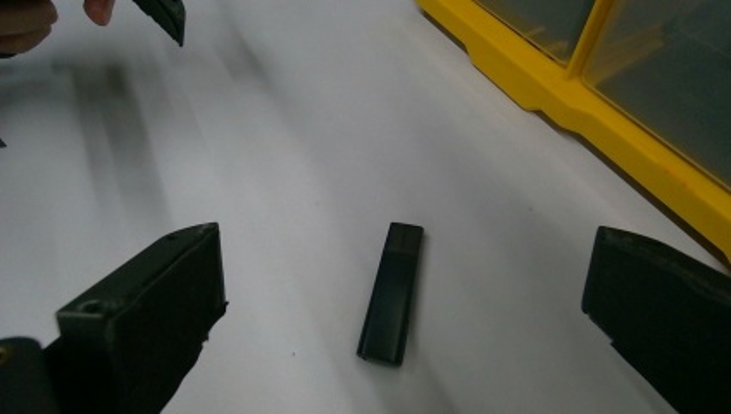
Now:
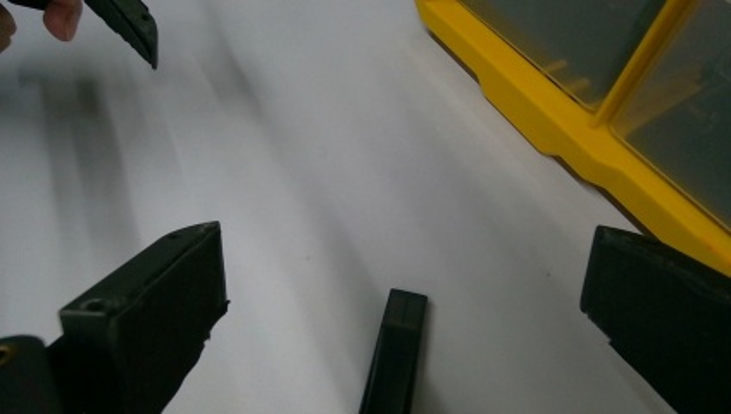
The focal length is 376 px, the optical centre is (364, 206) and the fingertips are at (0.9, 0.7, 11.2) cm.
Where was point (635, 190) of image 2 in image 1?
[604, 130]
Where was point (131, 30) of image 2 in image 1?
[163, 10]
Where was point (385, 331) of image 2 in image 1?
[384, 258]
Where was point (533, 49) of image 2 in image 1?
[515, 18]
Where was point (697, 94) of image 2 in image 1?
[661, 48]
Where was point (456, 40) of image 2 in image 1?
[445, 15]
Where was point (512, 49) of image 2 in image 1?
[497, 19]
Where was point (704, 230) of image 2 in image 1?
[663, 157]
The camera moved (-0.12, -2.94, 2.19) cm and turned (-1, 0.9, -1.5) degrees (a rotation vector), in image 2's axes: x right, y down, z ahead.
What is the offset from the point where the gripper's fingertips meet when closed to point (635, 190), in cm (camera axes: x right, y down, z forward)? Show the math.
Match in image 1: (604, 130)
Lens distortion: small
Without the rotation = (604, 130) rotated by (1, -0.9, 1.5) degrees = (599, 130)
Parallax in y = 130 − 190 = -60 px
Pixels from centre = 130 − 206 = -76 px
Depth = (focal length × move down − pixels from centre × move ahead) ÷ parallax = (376 × (-2.94) − (-76) × 2.19) ÷ (-60) = (-1105.44 − (-166.44)) ÷ (-60) = -939 ÷ (-60) = 15.7 cm
Right of the camera = (x − centre x) × depth ÷ focal length = (635 − 364) × 15.7 ÷ 376 = 11.3 cm
Down from the camera = (y − centre y) × depth ÷ focal length = (190 − 206) × 15.7 ÷ 376 = -0.7 cm
Offset = (right, down, depth) − fingertips = (11.3, -0.7, 15.7) − (0.9, 0.7, 11.2) = (10.4, -1.4, 4.5) cm
Between the fingers? no
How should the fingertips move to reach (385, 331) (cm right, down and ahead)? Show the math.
Match in image 1: (384, 258)
Lens distortion: small
Without the rotation = (384, 258) rotated by (1, -0.9, 1.5) degrees = (377, 252)
Parallax in y = 252 − 331 = -79 px
Pixels from centre = 252 − 206 = 46 px
Depth = (focal length × move down − pixels from centre × move ahead) ÷ parallax = (376 × (-2.94) − 46 × 2.19) ÷ (-79) = (-1105.44 − 100.74) ÷ (-79) = -1206.18 ÷ (-79) = 15.3 cm
Right of the camera = (x − centre x) × depth ÷ focal length = (385 − 364) × 15.3 ÷ 376 = 0.9 cm
Down from the camera = (y − centre y) × depth ÷ focal length = (331 − 206) × 15.3 ÷ 376 = 5.1 cm
Offset = (right, down, depth) − fingertips = (0.9, 5.1, 15.3) − (0.9, 0.7, 11.2) = (0.0, 4.4, 4.1) cm
Between the fingers? no
